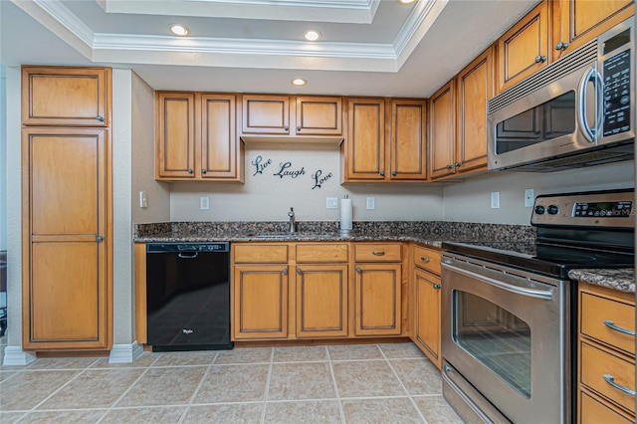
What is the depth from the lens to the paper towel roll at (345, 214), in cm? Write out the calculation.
Opposite edges: (346, 198), (346, 231)
True size parallel to the image plane: about 30.9 cm
Apparent size = 231 - 198 = 33 px
Focal length: about 300 px
Depth = focal length * true size / apparent size = 300 * 30.9 / 33 = 280.9 cm
